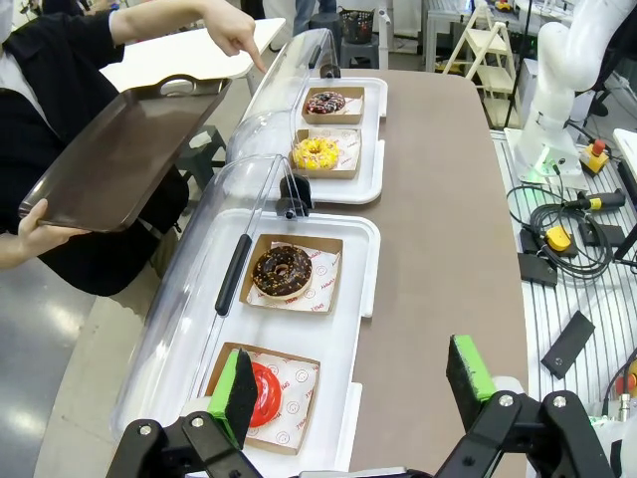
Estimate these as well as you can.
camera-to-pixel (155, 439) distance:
9 centimetres.
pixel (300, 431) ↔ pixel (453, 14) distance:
219 centimetres.
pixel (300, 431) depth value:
43 centimetres.
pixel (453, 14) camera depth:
171 centimetres.
